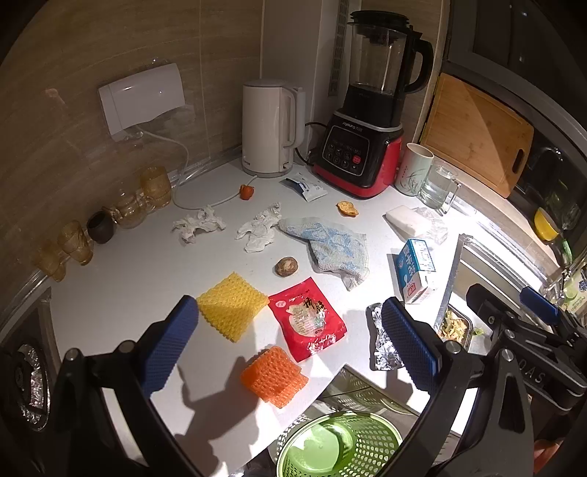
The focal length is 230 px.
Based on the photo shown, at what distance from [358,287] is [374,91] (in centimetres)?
42.6

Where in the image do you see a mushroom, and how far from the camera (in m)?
(286, 265), 0.371 m

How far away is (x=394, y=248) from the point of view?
0.446m

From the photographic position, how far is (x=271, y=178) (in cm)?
59.6

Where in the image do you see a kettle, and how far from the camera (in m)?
[269, 126], 0.494 m

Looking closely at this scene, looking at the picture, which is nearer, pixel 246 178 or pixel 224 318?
pixel 224 318

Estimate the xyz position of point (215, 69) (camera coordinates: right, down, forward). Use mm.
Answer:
(-193, -441, 445)

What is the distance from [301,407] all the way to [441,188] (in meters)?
0.620

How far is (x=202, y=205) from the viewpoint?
1.660ft

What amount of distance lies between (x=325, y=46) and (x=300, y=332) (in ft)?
2.099

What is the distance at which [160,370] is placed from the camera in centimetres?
6.4

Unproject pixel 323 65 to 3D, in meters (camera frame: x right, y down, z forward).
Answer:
(0.089, -0.450, 0.458)

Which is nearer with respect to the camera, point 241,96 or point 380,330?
point 380,330

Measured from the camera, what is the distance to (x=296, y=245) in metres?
0.439

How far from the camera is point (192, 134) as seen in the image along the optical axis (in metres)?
0.521

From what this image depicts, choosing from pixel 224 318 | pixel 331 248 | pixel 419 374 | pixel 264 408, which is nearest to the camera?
pixel 419 374

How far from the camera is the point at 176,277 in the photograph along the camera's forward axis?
14.53 inches

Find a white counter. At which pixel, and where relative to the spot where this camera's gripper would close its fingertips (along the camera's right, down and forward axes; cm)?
(146, 271), offset (-27.5, 2.9, 23.9)

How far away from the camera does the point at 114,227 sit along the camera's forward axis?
17.25 inches

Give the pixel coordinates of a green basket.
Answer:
[339,445]

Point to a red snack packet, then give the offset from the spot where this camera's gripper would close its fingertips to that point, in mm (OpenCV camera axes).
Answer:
[307,318], offset (27, 88, 202)

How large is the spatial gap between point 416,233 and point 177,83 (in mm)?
616

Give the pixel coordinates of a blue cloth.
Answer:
(330, 247)
